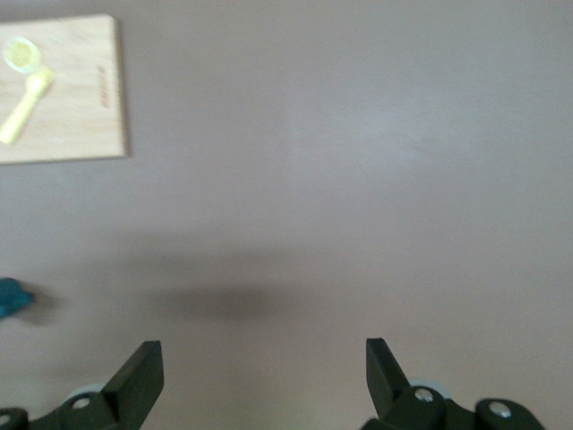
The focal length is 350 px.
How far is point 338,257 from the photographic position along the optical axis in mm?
604

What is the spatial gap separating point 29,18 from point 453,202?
31.81 inches

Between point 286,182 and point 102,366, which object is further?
point 102,366

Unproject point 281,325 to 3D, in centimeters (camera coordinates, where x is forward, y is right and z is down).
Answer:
(62.9, -1.3, 19.8)

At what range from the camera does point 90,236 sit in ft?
2.133

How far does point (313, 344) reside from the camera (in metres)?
0.626

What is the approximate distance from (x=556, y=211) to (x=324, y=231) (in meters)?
0.377

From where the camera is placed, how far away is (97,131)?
61.1cm

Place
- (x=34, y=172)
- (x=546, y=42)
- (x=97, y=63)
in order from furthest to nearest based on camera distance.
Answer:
(x=34, y=172) → (x=97, y=63) → (x=546, y=42)

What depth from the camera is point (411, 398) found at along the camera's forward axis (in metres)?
0.105

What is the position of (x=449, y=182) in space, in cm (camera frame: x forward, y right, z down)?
(57.0, 26.6, -5.6)

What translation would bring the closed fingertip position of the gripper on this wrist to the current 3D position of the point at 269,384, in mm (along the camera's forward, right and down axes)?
(480, -26, 255)

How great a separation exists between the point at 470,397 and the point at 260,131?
0.594 meters

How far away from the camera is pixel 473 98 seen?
0.552m

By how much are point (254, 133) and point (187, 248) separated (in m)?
0.241

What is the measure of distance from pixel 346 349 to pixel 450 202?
31.5 centimetres

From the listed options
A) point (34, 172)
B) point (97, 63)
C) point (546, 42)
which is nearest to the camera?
point (546, 42)

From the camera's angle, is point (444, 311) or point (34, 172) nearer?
point (444, 311)

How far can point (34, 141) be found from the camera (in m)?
0.624

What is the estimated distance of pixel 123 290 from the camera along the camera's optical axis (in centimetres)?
65.5

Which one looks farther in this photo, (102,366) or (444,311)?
(102,366)

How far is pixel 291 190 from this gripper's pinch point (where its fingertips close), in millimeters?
449

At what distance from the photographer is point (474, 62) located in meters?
0.546

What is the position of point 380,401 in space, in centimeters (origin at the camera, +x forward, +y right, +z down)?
(13.6, 3.6, 7.3)

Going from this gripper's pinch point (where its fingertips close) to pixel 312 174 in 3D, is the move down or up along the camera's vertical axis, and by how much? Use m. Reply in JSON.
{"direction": "up", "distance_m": 0.132}

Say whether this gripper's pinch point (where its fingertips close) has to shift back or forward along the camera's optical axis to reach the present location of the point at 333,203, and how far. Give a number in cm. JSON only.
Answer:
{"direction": "forward", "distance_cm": 43.1}

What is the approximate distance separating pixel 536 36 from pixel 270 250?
1.782ft
